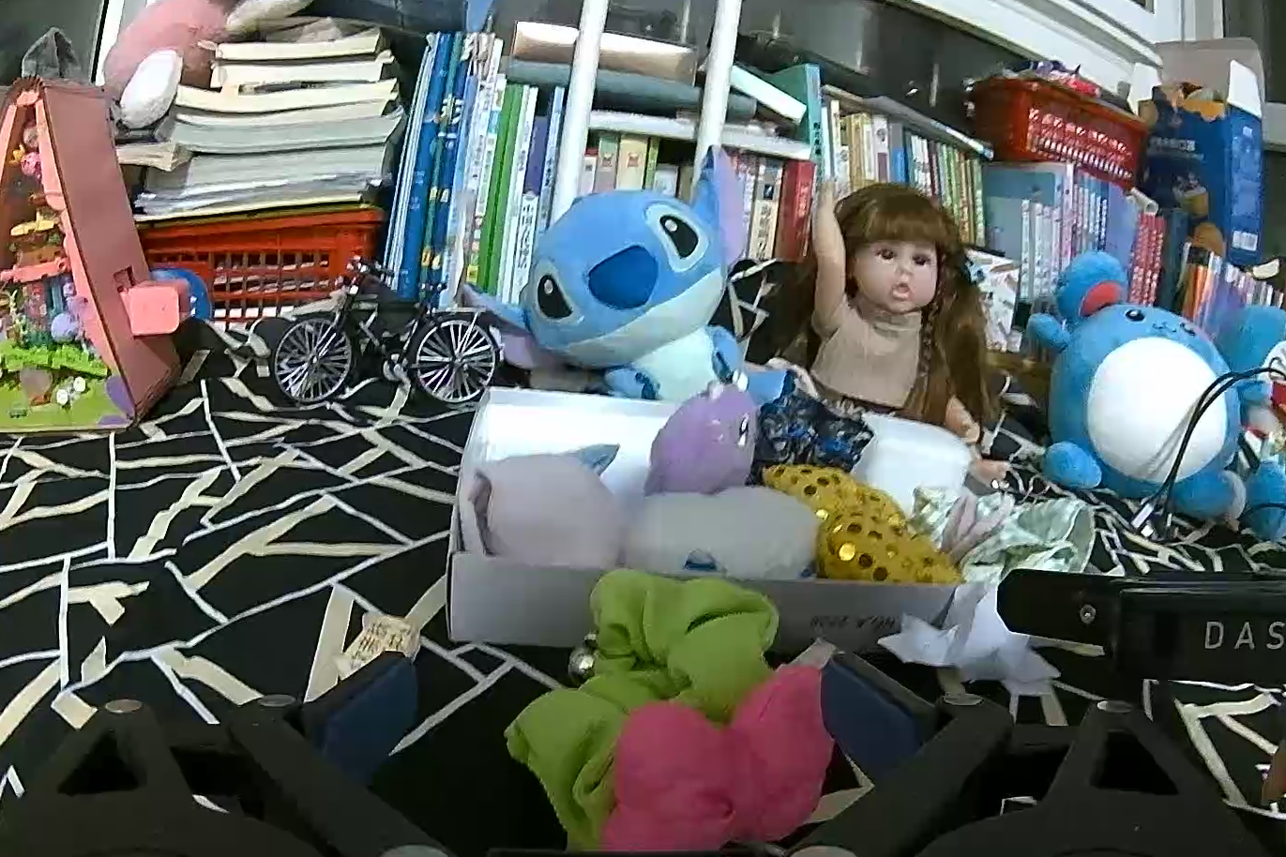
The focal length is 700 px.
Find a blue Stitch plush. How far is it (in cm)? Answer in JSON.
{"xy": [625, 288], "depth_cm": 45.0}
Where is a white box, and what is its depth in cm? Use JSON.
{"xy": [499, 601], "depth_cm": 23.5}
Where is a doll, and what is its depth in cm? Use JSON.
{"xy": [896, 325], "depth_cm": 51.5}
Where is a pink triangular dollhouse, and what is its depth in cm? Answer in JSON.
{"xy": [62, 330], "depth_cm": 34.7}
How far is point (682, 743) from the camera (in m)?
0.15
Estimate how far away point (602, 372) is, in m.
0.52
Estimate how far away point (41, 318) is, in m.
0.35
